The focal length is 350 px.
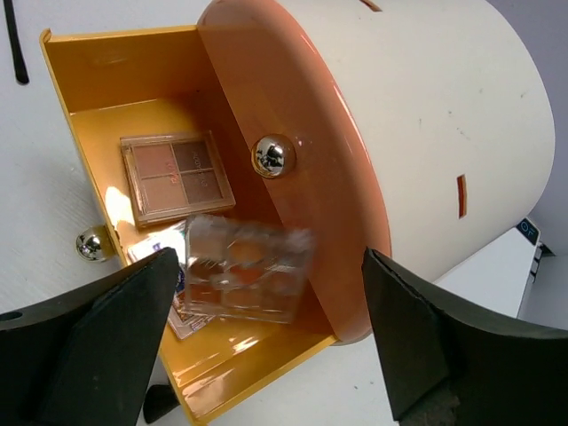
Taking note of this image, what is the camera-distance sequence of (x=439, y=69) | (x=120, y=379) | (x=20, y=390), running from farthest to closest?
(x=439, y=69) > (x=120, y=379) > (x=20, y=390)

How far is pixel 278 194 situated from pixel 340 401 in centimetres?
28.0

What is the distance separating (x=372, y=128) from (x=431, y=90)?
0.159 ft

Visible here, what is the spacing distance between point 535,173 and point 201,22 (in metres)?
0.23

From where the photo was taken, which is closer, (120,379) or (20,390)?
(20,390)

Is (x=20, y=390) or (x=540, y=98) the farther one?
(x=540, y=98)

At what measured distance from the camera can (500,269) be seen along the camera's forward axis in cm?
52.3

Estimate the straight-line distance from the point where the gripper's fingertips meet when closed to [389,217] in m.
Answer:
0.06

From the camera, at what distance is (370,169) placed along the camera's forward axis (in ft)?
0.48

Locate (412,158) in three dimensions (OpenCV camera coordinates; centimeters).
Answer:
(5.8, -2.7, 15.9)

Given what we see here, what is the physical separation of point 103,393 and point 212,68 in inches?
9.35

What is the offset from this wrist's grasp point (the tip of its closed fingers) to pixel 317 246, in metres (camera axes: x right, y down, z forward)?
(0.024, -0.001, 0.040)

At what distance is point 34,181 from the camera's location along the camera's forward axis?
31.4 centimetres

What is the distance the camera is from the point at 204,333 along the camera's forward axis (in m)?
0.24

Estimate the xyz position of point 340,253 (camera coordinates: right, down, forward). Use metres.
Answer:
(0.028, 0.018, 0.174)

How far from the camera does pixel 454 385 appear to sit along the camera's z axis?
7.1 centimetres

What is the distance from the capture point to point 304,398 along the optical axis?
0.36m

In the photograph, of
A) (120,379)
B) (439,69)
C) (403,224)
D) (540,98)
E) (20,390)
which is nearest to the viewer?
(20,390)

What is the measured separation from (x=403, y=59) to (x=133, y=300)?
0.16 metres

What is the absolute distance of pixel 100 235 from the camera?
0.20 m

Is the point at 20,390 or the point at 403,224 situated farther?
the point at 403,224

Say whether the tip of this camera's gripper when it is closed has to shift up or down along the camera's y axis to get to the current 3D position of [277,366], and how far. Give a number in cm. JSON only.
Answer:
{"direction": "down", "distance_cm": 6.7}

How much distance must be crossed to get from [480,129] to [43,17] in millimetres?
421

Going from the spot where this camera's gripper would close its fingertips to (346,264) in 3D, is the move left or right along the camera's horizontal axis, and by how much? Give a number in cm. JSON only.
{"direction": "right", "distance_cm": 3.7}

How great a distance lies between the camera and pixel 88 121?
0.25m

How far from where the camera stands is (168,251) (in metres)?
0.14

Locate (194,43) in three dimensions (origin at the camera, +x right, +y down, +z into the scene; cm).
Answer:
(-6.0, -11.7, 23.1)
